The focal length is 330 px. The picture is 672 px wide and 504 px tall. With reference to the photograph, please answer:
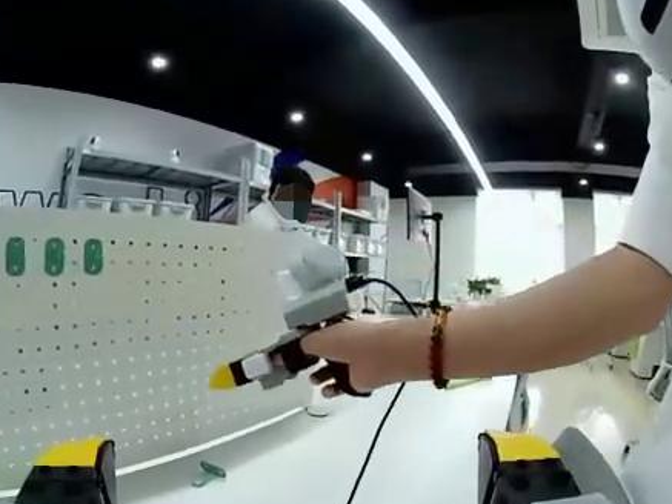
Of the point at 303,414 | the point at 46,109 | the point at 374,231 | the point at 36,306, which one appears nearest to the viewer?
the point at 36,306

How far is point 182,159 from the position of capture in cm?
289.7

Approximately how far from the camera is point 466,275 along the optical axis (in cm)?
562.4

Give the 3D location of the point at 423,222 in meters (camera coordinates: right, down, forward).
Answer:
(0.660, -0.232, 2.380)

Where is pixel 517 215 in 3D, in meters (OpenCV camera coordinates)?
(3.328, -0.732, 5.266)

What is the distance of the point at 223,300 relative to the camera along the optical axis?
481mm

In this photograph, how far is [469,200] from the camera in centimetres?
576.8

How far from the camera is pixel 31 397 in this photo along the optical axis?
0.225 metres

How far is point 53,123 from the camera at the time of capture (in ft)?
5.821

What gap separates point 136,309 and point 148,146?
2884 millimetres

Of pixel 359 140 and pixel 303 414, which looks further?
pixel 359 140

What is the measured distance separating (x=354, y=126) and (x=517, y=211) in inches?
132.78

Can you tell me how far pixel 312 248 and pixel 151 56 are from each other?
3.009 meters

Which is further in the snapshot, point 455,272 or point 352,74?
point 455,272

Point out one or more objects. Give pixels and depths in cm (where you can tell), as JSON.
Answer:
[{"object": "black cable", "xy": [371, 450]}, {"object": "white pegboard mounting plate", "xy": [99, 357], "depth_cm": 31.1}]

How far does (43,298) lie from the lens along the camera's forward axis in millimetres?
256

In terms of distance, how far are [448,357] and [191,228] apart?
1.224 feet

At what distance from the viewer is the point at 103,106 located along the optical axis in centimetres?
216.7
